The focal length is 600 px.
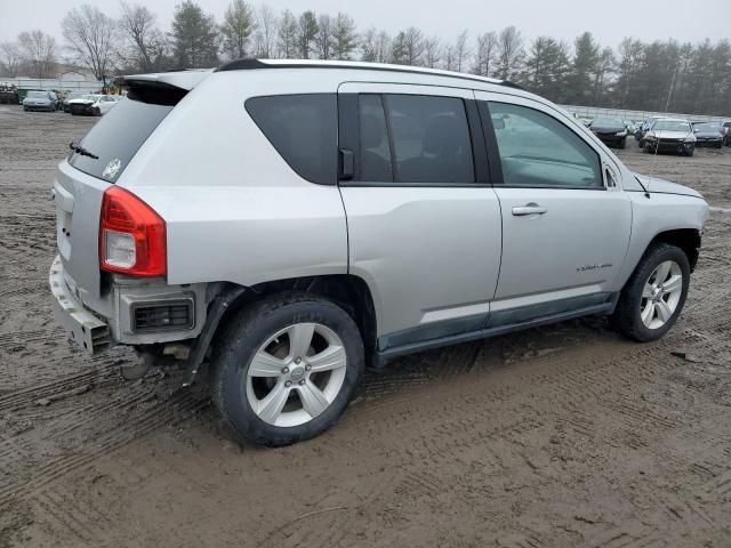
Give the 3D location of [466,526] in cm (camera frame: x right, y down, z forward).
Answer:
(44, 111, 264)

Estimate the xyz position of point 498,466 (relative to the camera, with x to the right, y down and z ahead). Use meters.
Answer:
(0.68, 0.98, 3.08)

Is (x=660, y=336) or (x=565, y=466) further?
(x=660, y=336)

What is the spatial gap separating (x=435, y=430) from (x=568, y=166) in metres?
1.99

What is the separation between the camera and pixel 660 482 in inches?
118

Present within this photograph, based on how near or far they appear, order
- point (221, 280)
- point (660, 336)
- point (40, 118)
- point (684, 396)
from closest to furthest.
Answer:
point (221, 280), point (684, 396), point (660, 336), point (40, 118)

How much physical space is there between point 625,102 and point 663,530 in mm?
86786

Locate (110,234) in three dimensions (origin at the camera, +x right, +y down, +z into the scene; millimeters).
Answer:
(-1124, -173, 2654)

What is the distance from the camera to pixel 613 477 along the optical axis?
3016 millimetres

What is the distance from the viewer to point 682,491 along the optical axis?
2930mm

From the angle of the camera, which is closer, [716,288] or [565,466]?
[565,466]

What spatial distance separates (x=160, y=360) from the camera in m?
2.93

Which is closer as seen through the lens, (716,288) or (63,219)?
(63,219)

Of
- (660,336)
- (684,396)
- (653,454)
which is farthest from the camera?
(660,336)

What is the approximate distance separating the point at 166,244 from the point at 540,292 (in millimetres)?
2425

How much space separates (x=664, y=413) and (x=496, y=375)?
1035 millimetres

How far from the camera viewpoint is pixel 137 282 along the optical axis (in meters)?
2.68

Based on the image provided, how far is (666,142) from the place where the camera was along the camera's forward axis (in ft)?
86.1

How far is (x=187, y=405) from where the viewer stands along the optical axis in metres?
3.55

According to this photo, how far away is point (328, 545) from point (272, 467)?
606 millimetres

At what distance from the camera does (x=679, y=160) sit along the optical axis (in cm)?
2408

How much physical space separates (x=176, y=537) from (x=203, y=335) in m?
0.87

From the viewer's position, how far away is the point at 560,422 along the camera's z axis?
3.52 metres
